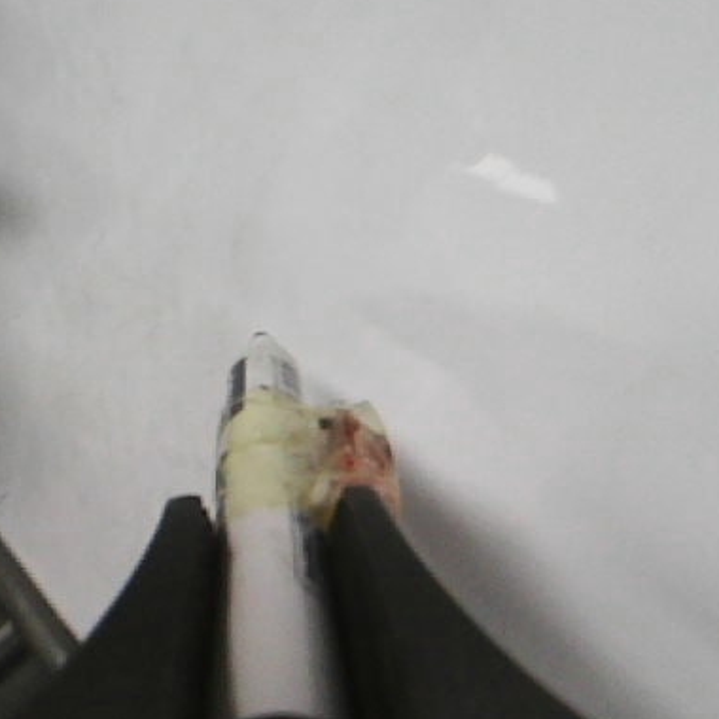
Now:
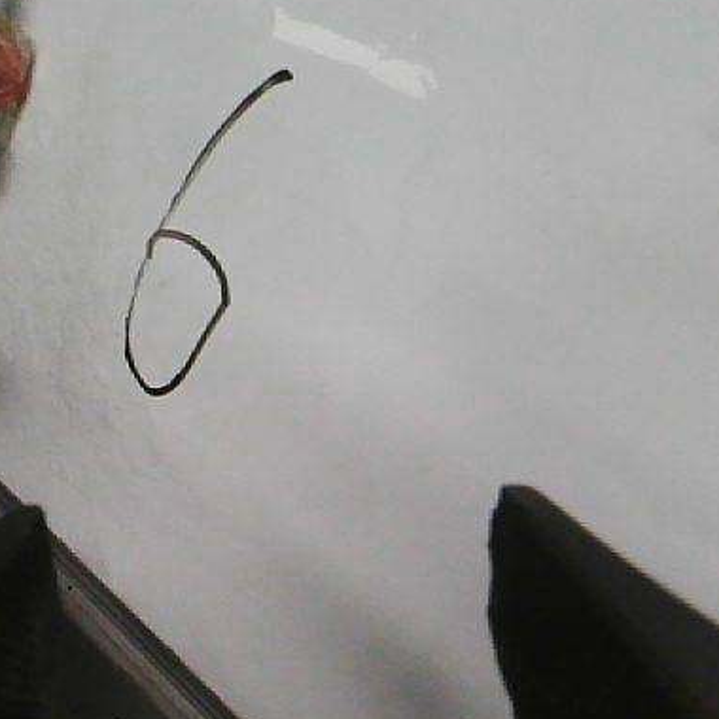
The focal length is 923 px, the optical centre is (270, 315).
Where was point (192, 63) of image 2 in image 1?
[354, 238]
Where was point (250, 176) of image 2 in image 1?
[421, 369]
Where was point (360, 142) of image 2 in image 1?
[563, 341]
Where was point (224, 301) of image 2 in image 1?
hidden
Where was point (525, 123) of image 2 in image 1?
out of view
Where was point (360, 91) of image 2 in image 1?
[563, 282]
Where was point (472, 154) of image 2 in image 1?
[718, 367]
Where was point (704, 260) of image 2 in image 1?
out of view
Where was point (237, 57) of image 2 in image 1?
[408, 235]
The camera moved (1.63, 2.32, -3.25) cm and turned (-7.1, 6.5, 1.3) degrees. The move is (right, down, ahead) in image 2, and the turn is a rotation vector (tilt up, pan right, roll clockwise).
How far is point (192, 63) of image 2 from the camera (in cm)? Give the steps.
Match in image 1: (354, 238)
Lens distortion: small
With the camera's turn undone = (354, 238) rotated by (7.1, -6.5, -1.3) degrees = (246, 121)
Parallax in y = 121 - 63 = 58 px
Pixels from centre = 121 - 315 = -194 px
Depth = (focal length * move down - pixels from centre * move ahead) / parallax = (923 * 2.32 - (-194) * (-3.25)) / 58 = (2141.36 - 630.5) / 58 = 1510.86 / 58 = 26.0 cm
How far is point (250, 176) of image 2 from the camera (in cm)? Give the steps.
Match in image 1: (421, 369)
Lens distortion: small
With the camera's turn undone = (421, 369) rotated by (7.1, -6.5, -1.3) degrees = (315, 252)
Parallax in y = 252 - 176 = 76 px
Pixels from centre = 252 - 315 = -63 px
Depth = (focal length * move down - pixels from centre * move ahead) / parallax = (923 * 2.32 - (-63) * (-3.25)) / 76 = (2141.36 - 204.75) / 76 = 1936.61 / 76 = 25.5 cm
